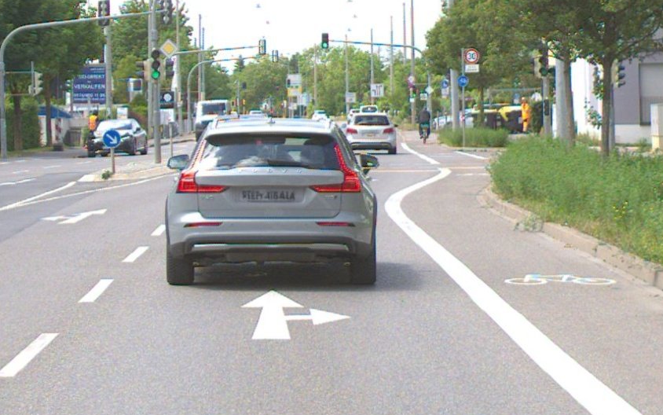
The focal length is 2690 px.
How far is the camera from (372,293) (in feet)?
69.9

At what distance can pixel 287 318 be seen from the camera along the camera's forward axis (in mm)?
18730

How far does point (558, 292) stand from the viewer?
71.2 ft

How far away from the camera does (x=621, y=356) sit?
16.2 m

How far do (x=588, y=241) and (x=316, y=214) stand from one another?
7102 mm

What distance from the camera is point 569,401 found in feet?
45.3

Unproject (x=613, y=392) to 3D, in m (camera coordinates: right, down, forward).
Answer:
(1.48, 0.96, 14.13)

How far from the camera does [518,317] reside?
19.0 metres

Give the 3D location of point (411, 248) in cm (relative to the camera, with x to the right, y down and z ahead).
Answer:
(82, 42, 2768)

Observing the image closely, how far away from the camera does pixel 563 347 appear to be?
660 inches

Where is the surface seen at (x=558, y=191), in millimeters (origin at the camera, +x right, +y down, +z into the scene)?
(3232, -228, 38354)

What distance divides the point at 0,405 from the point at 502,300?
7.76 metres

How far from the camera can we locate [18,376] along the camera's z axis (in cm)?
1498

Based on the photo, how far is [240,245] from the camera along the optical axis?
73.7 ft

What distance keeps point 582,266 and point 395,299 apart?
13.9 feet
